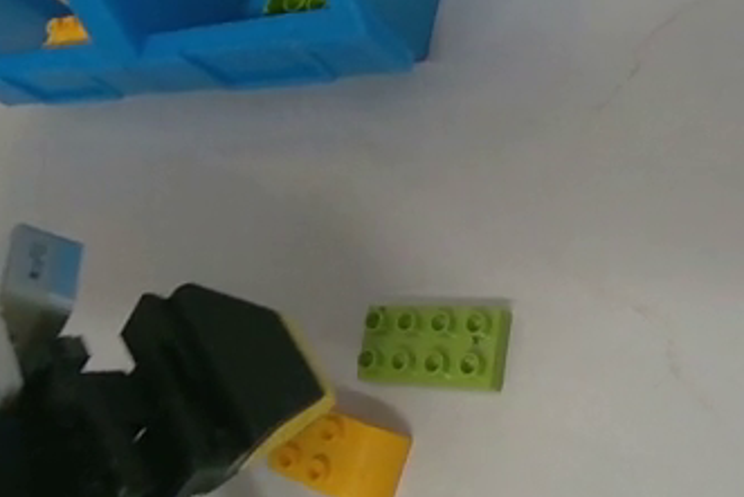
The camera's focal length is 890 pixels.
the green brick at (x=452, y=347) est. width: 3.2 cm.
